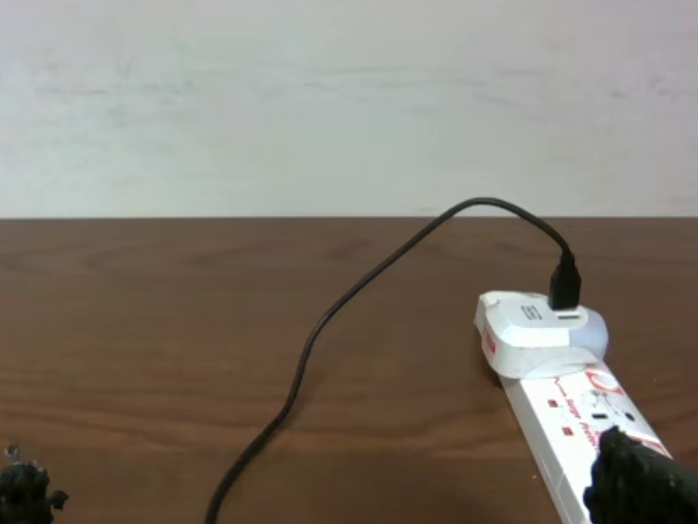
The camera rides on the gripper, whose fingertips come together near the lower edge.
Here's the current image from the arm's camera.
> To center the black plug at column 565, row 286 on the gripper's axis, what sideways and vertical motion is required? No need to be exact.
The gripper should go 16 cm right and 6 cm down.
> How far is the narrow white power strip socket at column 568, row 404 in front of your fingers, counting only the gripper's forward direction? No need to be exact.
19 cm or so.
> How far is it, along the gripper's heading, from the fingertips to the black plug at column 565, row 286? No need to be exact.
Estimated 23 cm.
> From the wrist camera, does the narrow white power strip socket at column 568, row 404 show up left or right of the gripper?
Should be right.
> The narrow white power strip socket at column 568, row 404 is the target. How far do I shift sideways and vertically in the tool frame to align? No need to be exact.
It's 15 cm right and 11 cm down.
